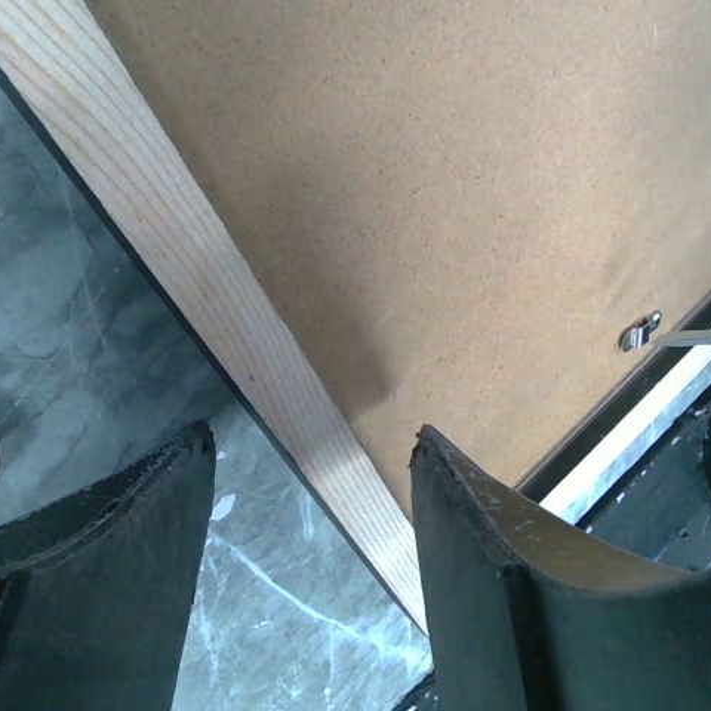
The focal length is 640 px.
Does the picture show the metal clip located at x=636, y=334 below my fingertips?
No
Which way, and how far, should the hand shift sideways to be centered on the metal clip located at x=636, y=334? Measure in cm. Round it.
11 centimetres right
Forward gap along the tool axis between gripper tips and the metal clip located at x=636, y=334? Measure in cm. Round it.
Around 6 centimetres
